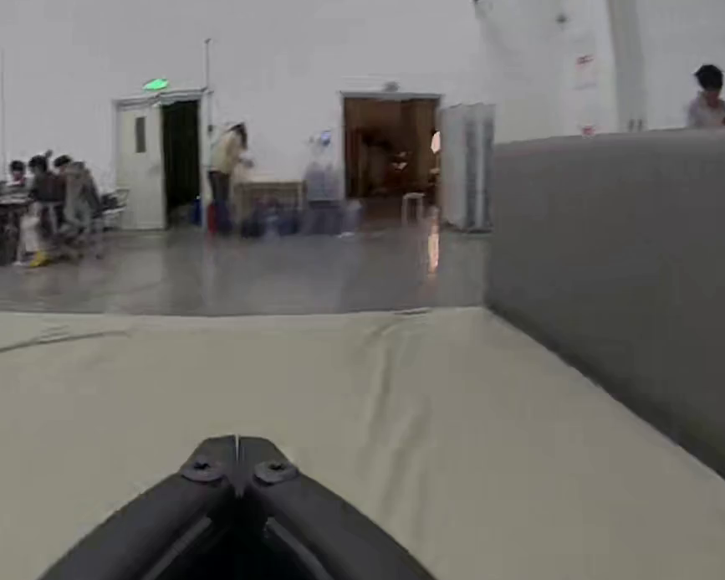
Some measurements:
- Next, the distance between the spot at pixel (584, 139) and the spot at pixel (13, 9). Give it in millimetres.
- 8495 mm
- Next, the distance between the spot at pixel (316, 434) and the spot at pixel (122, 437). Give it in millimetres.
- 329 mm
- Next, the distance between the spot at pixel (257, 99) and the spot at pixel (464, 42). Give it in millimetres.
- 3609 mm
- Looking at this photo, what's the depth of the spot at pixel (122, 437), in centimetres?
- 70.6 cm
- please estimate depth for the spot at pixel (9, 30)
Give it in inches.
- 210.6 in
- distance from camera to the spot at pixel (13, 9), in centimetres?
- 526.7 cm
